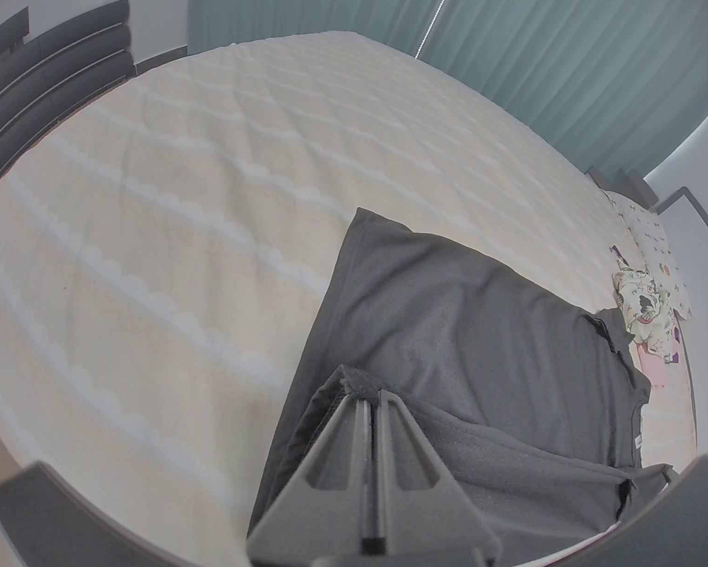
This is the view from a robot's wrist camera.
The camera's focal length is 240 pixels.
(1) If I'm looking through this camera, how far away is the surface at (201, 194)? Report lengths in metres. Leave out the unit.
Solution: 0.187
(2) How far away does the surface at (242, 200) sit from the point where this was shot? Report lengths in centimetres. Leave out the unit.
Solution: 19.7
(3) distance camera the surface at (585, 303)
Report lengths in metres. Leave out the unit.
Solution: 0.295
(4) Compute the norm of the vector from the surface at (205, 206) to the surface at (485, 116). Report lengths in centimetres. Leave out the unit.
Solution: 81.3
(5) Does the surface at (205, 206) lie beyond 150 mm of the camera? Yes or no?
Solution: Yes
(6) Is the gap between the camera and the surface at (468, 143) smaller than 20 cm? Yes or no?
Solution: No
